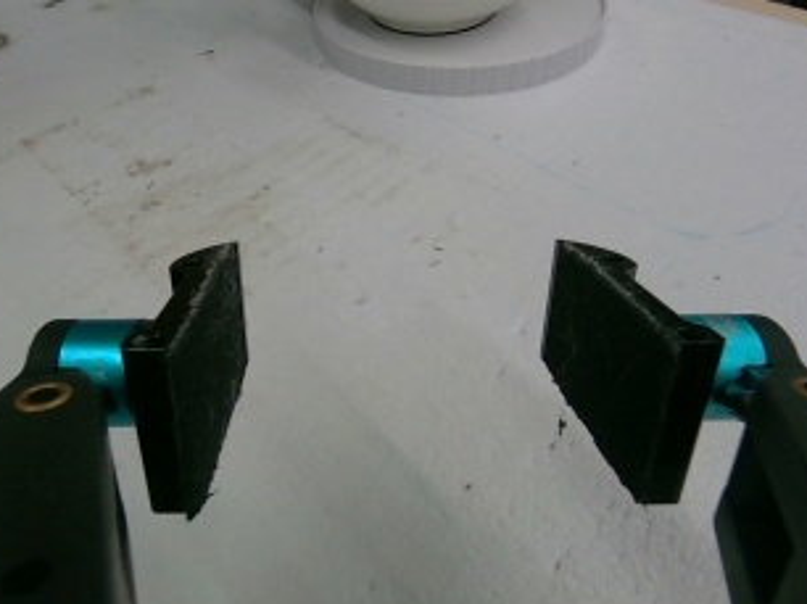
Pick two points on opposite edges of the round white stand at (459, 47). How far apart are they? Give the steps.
Real size ≈ 14.5 cm
Edge pixels: (323, 47), (594, 47)
Size in pixels = 594 - 323 = 271 px
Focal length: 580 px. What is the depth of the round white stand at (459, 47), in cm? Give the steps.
Distance from the camera = focal length * real size / size in pixels = 580 * 14.5 / 271 = 31.0 cm
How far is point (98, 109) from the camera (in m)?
0.309
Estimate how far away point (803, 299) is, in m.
0.189
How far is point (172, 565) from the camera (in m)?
0.148
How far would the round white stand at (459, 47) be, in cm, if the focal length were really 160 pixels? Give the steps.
Distance from the camera = focal length * real size / size in pixels = 160 * 14.5 / 271 = 8.6 cm
